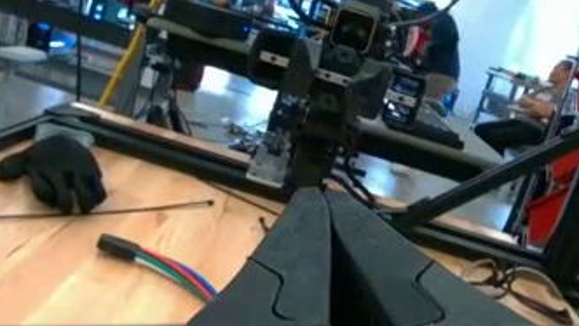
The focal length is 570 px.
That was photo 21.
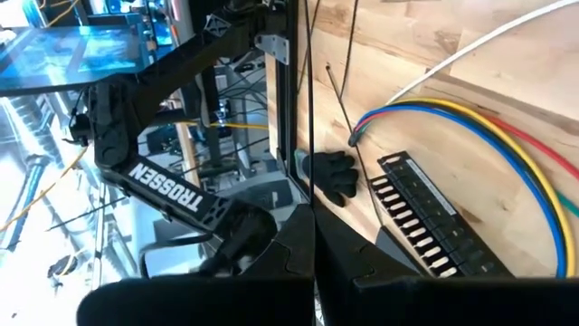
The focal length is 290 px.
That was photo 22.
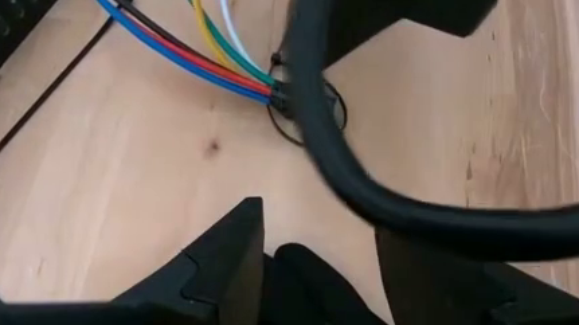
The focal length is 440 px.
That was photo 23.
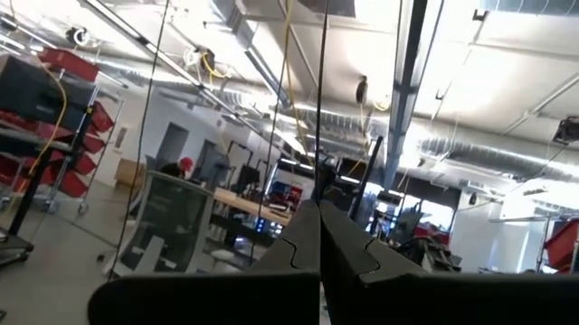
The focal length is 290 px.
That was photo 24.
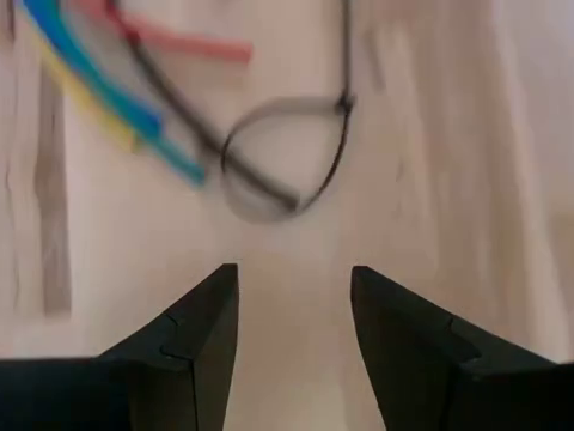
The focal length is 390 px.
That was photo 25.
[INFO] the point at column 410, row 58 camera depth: 15.8 centimeters
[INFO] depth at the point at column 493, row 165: 15.5 centimeters
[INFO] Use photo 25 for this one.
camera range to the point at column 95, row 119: 13.8 centimeters
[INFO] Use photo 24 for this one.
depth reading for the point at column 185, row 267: 171.1 centimeters
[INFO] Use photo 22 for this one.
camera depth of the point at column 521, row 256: 29.1 centimeters
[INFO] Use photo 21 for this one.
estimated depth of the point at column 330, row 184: 84.8 centimeters
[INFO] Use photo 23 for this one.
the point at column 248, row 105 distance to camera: 25.1 centimeters
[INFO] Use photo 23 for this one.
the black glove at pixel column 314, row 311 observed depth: 19.2 centimeters
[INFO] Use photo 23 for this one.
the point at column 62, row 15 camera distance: 27.3 centimeters
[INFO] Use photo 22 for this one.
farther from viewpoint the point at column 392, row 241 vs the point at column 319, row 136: the point at column 319, row 136
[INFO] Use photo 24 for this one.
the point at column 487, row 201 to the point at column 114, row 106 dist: 568.3 centimeters
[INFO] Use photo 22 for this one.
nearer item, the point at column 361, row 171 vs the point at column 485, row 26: the point at column 485, row 26
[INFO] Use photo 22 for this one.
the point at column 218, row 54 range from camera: 50.2 centimeters
